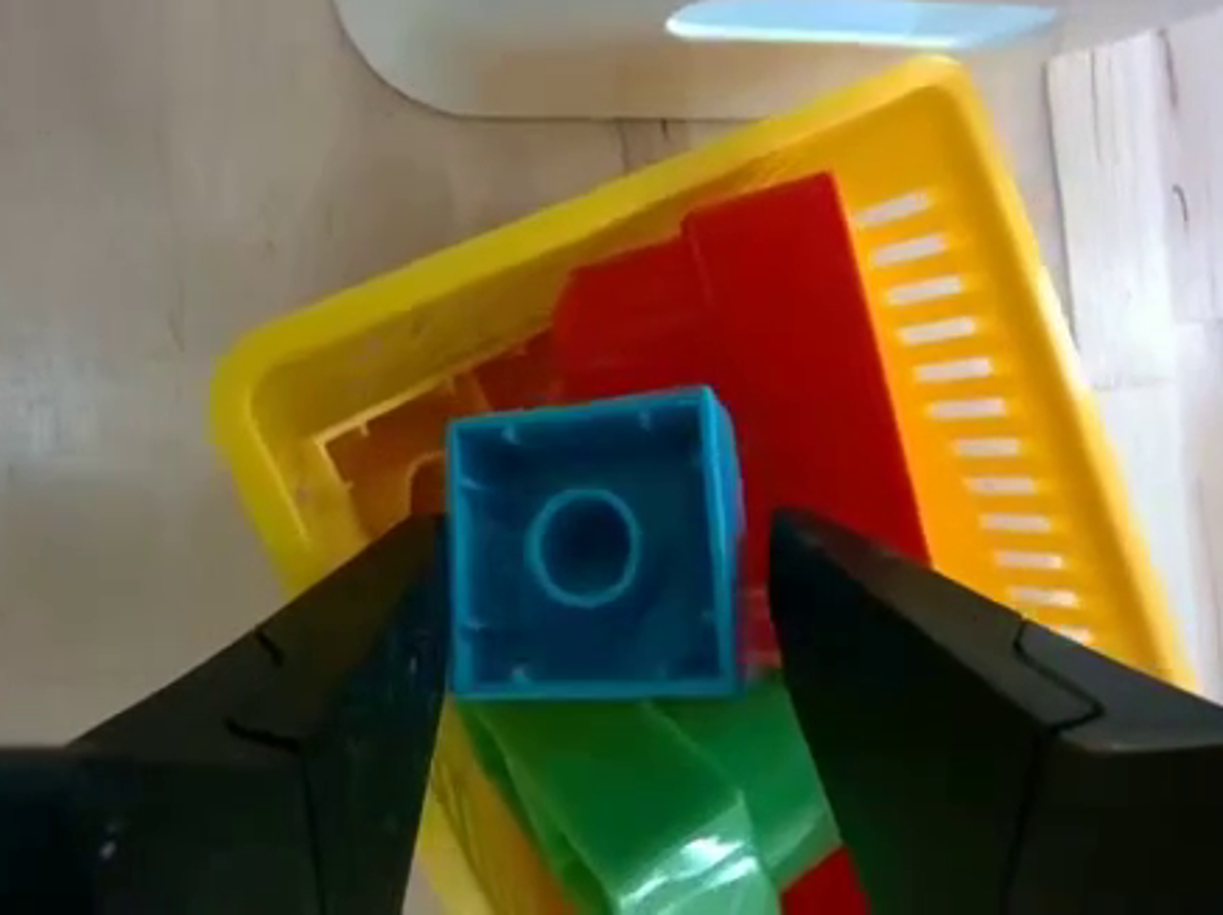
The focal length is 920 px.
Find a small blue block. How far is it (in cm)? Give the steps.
Pixel: (591, 485)
Endpoints: (593, 402), (597, 699)
Size in pixels = √((597 - 593)² + (699 - 402)²) = 297 px
Physical size ≈ 3.1 cm
Depth = focal length × physical size / size in pixels = 920 × 3.1 / 297 = 9.6 cm
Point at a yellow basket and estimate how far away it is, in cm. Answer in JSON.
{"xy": [412, 353], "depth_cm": 11.8}
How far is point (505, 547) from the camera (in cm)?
10.3
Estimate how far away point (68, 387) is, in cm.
14.3
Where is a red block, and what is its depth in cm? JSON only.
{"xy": [729, 309], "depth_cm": 11.1}
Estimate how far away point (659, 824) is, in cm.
9.8
